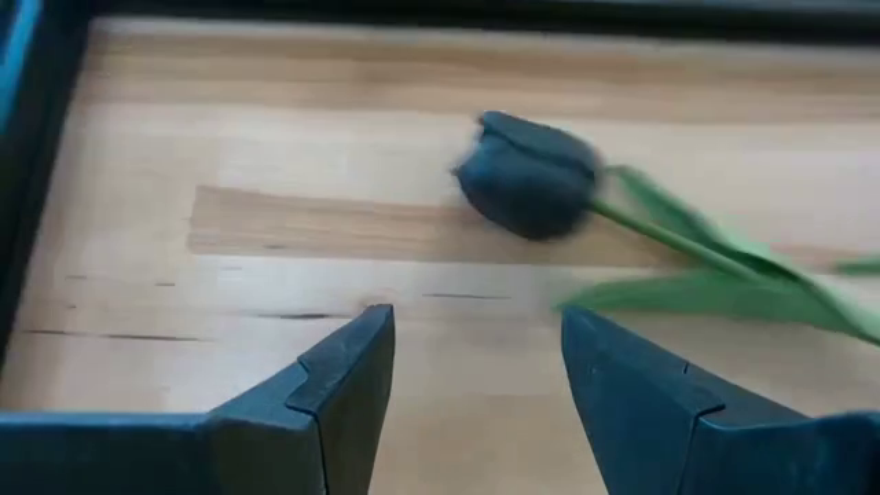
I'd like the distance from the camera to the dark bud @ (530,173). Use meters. Looks like 0.143 meters.
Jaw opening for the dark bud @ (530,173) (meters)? roughly 0.043 meters
